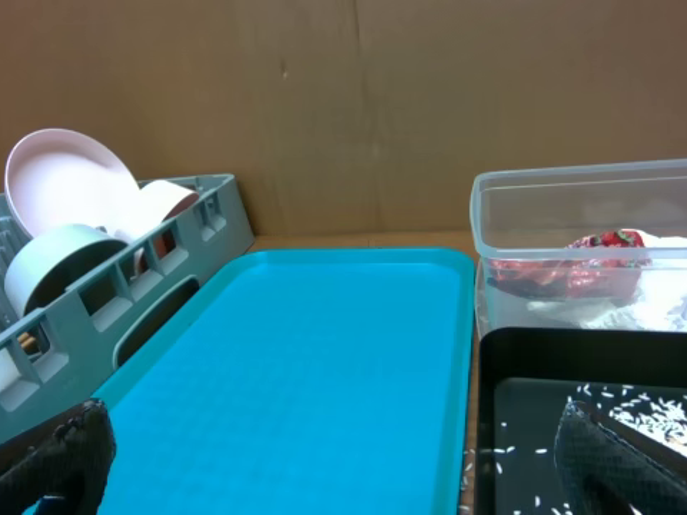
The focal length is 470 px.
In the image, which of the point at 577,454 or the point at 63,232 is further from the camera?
the point at 63,232

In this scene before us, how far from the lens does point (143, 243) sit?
0.464 m

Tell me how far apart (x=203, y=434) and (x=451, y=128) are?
433mm

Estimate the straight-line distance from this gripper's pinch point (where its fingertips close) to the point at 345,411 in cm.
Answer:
26.9

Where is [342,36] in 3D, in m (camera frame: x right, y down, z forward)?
(-0.001, -0.260, 0.544)

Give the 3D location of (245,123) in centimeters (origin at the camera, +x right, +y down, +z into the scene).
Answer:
(-13.3, -18.1, 62.4)

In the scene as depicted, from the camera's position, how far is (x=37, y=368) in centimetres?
35.1

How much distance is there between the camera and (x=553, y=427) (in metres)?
0.311

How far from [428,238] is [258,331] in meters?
0.267

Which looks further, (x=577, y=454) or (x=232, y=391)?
(x=232, y=391)

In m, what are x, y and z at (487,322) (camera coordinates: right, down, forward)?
(0.116, 0.052, 0.377)

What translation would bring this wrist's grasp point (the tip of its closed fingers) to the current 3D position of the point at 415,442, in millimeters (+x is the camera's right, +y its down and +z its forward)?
(51, 91, 220)

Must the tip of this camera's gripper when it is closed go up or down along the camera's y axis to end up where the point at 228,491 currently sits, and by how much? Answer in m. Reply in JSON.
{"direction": "down", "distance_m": 0.119}

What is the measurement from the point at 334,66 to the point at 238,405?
0.406 metres

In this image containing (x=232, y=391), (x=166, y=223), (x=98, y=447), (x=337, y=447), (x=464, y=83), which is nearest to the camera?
(x=98, y=447)

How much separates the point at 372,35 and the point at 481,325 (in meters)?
0.356

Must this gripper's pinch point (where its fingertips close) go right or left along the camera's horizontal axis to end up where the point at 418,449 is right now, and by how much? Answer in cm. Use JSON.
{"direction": "right", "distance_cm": 5.2}

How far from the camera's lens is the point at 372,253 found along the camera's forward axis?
0.559 metres

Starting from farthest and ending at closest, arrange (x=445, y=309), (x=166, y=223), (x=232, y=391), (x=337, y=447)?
(x=166, y=223) → (x=445, y=309) → (x=232, y=391) → (x=337, y=447)

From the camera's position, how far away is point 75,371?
14.76 inches

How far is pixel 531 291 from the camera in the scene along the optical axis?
333mm

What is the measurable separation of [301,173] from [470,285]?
0.938 ft

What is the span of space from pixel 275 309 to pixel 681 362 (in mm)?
353

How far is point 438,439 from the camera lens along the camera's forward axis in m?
0.315

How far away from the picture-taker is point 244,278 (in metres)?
0.577

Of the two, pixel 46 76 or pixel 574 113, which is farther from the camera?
pixel 46 76

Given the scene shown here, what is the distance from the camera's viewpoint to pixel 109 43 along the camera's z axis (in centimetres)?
62.3
